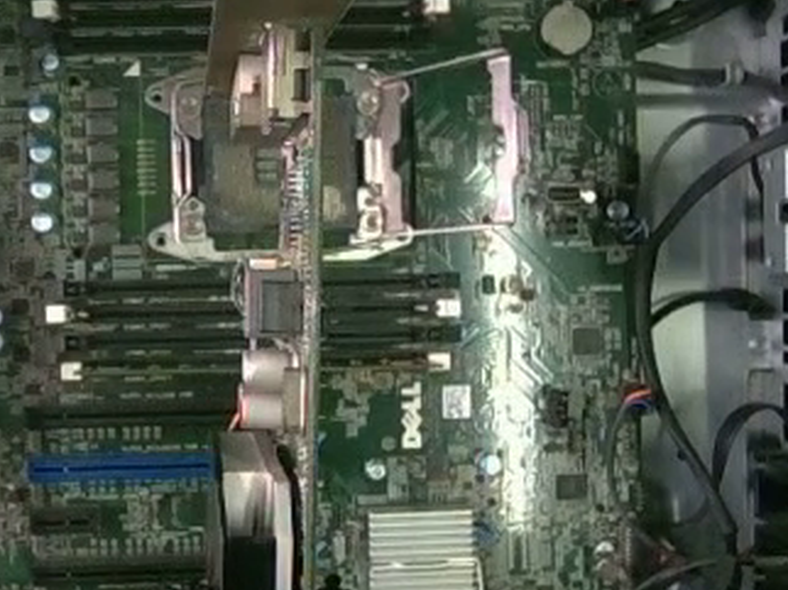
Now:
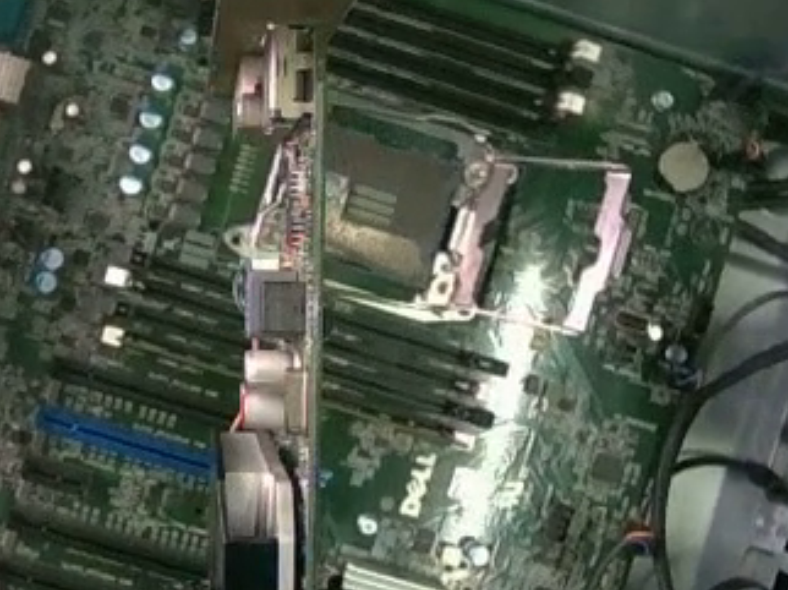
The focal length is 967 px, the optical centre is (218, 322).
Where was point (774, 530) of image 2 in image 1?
[768, 346]
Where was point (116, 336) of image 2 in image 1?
[73, 370]
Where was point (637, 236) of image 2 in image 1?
[543, 110]
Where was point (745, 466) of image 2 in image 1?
[720, 295]
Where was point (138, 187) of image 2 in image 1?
[50, 221]
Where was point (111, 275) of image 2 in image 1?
[51, 314]
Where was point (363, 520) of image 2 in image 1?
[370, 467]
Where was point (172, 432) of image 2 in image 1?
[161, 443]
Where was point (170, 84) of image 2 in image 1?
[48, 113]
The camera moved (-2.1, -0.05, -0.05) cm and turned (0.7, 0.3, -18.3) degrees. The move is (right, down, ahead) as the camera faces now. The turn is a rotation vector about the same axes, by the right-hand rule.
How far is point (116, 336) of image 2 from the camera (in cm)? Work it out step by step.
Match in image 1: (73, 370)
Lens distortion: small
Without the rotation = (73, 370) rotated by (-0.7, -0.3, 18.3) degrees = (58, 333)
Parallax in x = 58 − 116 = -58 px
Pixels from centre = 58 − 218 = -160 px
Depth = (focal length × move right − pixels from centre × move ahead) / parallax = (967 × (-2.1) − (-160) × (-0.05)) / (-58) = (-2030.7 − 8) / (-58) = -2038.7 / (-58) = 35.1 cm
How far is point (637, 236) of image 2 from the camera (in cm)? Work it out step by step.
Match in image 1: (543, 110)
Lens distortion: small
Without the rotation = (543, 110) rotated by (-0.7, -0.3, 18.3) degrees = (585, 234)
Parallax in x = 585 − 637 = -52 px
Pixels from centre = 585 − 218 = 367 px
Depth = (focal length × move right − pixels from centre × move ahead) / parallax = (967 × (-2.1) − 367 × (-0.05)) / (-52) = (-2030.7 − (-18.35)) / (-52) = -2012.35 / (-52) = 38.7 cm
